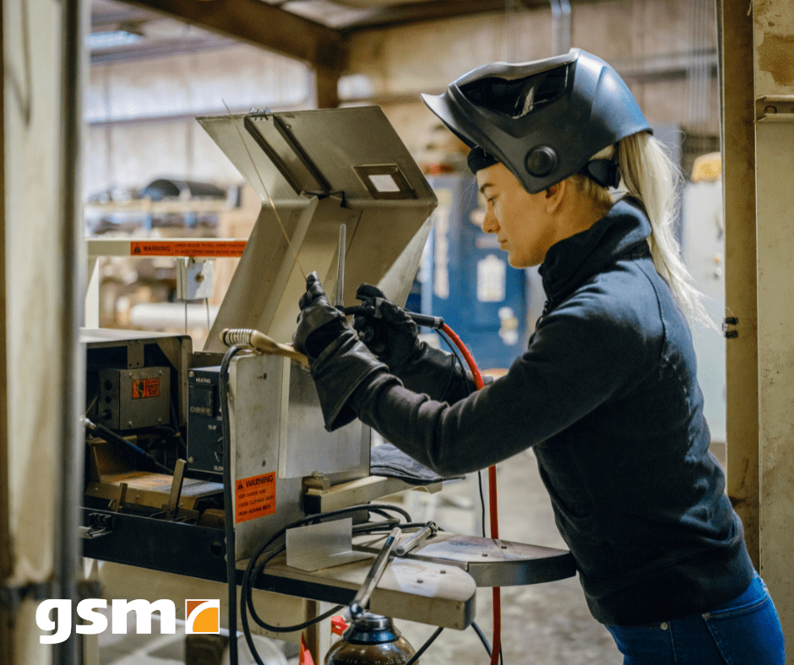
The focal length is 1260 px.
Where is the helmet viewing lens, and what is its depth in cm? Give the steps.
Location: (518, 92)
Edge pixels: (467, 98), (566, 86)
Size in the image = √((566 - 467)² + (98 - 86)²) = 100 px
True size ≈ 14.2 cm
Depth = focal length × true size / size in the image = 1260 × 14.2 / 100 = 178.9 cm
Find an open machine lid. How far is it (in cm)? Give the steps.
Location: (316, 208)
Edge pixels: (221, 349), (377, 106)
Size in the image = √((377 - 221)² + (349 - 106)²) = 289 px
True size ≈ 52.5 cm
Depth = focal length × true size / size in the image = 1260 × 52.5 / 289 = 228.9 cm
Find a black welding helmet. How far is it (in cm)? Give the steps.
Location: (541, 116)
Edge pixels: (425, 103), (646, 121)
Size in the image = √((646 - 425)² + (121 - 103)²) = 222 px
True size ≈ 31.4 cm
Depth = focal length × true size / size in the image = 1260 × 31.4 / 222 = 178.2 cm
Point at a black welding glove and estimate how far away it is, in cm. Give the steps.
Location: (331, 354)
Edge pixels: (309, 274), (350, 421)
Size in the image = √((350 - 309)² + (421 - 274)²) = 153 px
True size ≈ 21.4 cm
Depth = focal length × true size / size in the image = 1260 × 21.4 / 153 = 176.2 cm
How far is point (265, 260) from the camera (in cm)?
240.7
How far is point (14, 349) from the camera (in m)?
1.24
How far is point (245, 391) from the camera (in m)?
1.84
